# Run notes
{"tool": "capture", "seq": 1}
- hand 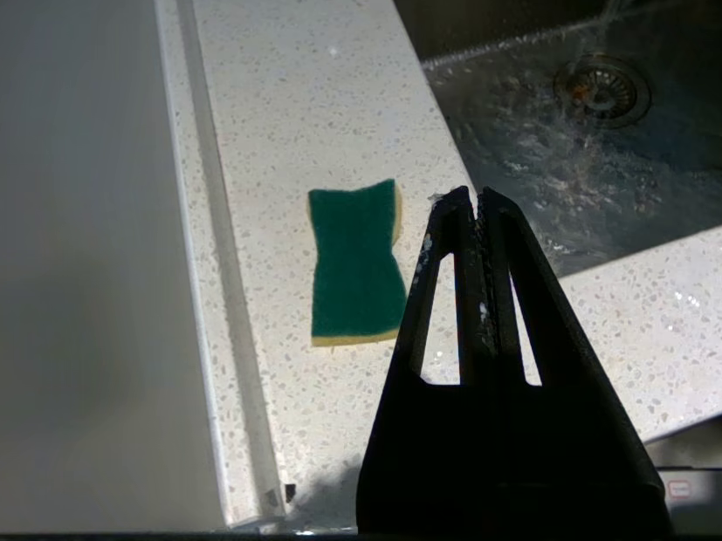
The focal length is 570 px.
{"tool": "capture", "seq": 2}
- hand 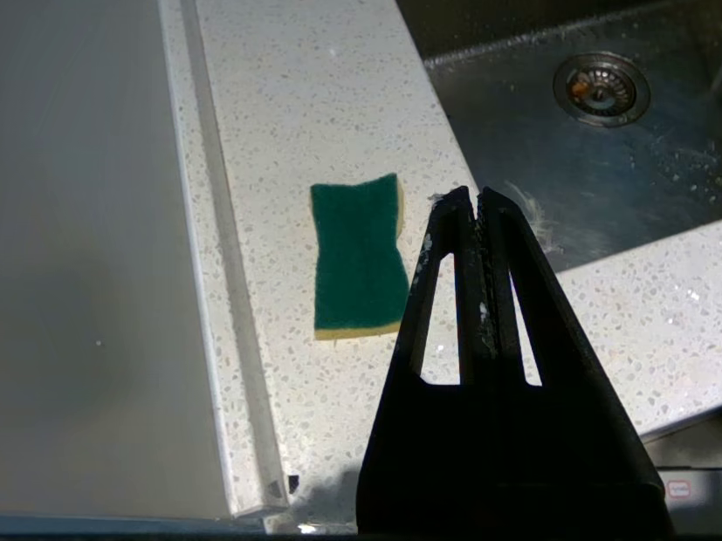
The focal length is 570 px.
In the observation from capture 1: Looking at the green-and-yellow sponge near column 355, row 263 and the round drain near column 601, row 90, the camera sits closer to the green-and-yellow sponge.
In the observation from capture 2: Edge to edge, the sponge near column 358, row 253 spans five centimetres.
